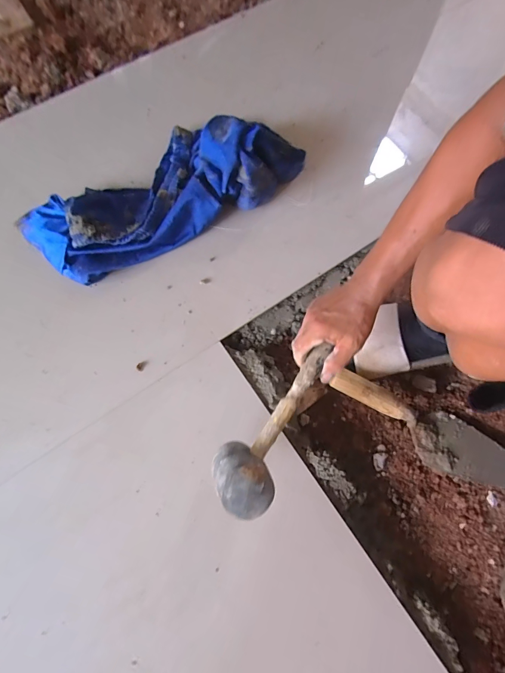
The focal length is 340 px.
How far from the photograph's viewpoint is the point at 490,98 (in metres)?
0.290

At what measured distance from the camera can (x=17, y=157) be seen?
0.664 metres

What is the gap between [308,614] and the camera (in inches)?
16.69

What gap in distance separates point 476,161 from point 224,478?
382 mm

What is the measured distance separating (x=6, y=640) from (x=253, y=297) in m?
0.538

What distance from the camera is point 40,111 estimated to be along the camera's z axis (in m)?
0.648

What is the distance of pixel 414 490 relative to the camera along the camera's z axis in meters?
0.498

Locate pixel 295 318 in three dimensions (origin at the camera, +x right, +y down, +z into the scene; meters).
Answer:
(0.071, -0.030, 0.550)

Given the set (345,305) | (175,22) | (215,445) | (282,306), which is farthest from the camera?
(175,22)

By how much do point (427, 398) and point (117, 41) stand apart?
990mm

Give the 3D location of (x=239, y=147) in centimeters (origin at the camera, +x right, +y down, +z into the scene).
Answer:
(-1.9, -27.4, 48.6)

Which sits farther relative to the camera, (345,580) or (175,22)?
(175,22)

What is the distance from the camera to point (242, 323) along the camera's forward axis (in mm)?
528

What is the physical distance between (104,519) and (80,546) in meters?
0.042

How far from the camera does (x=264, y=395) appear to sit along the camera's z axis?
1.627 ft

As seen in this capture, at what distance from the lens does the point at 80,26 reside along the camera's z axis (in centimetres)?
76.6

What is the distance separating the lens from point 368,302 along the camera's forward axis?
387 millimetres

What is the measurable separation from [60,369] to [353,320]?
0.426 metres

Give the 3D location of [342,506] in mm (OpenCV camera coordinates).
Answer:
(123, 232, 459)

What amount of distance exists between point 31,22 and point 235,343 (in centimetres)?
87.1

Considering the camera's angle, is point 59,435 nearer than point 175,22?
Yes

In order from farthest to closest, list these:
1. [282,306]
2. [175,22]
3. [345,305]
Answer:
[175,22] → [282,306] → [345,305]

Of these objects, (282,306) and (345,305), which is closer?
(345,305)
